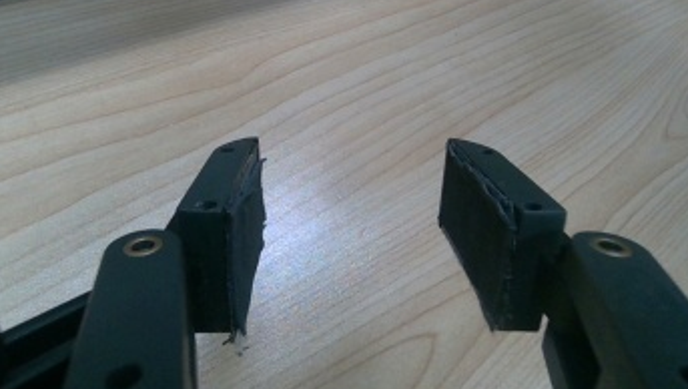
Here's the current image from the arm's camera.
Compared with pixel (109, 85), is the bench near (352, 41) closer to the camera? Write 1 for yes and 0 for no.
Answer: 0
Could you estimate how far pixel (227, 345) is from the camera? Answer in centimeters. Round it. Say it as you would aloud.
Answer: thirteen centimetres
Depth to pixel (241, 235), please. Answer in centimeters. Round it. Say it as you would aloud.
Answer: nine centimetres
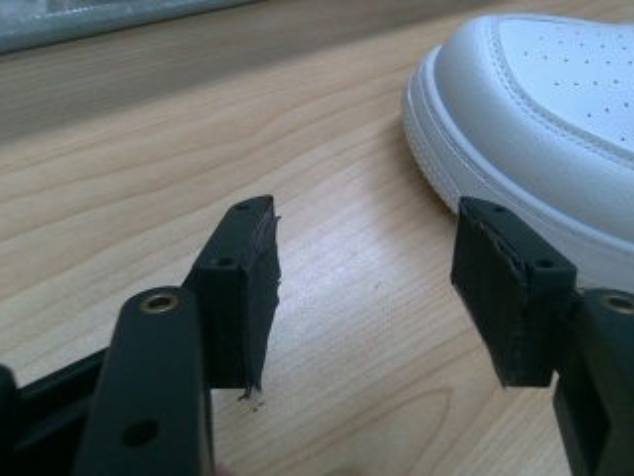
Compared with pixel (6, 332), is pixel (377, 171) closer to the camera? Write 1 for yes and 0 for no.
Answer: 0
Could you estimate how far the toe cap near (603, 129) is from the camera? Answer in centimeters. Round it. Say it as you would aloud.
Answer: fourteen centimetres
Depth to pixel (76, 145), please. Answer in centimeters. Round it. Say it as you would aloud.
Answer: sixteen centimetres
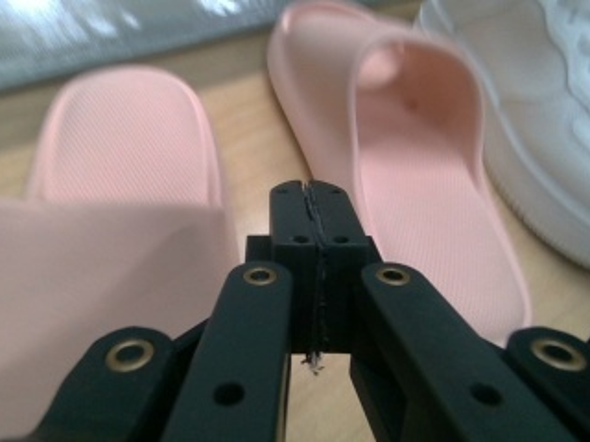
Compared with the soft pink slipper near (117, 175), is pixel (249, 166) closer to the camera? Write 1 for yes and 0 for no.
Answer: 0
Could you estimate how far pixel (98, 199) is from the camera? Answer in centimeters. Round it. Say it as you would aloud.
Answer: eighteen centimetres
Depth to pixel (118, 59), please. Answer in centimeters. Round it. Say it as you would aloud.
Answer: twenty-six centimetres
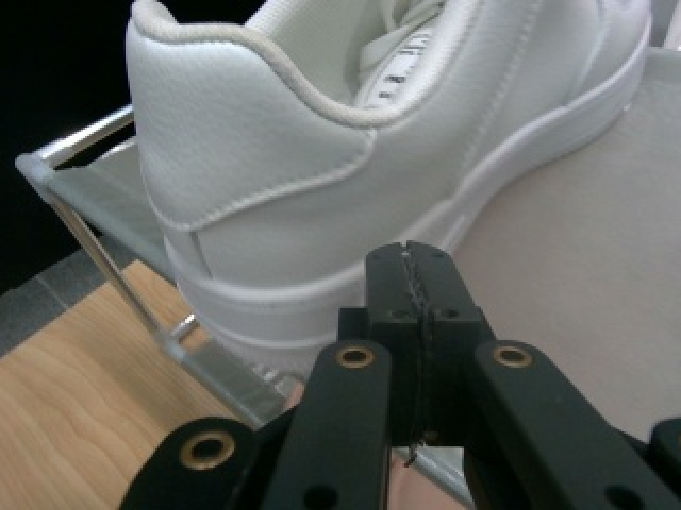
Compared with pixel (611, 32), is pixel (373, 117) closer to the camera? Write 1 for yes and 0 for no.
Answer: 1
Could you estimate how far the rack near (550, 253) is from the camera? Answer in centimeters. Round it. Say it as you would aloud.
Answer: seventeen centimetres
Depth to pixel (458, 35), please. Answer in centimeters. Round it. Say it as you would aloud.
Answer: eleven centimetres
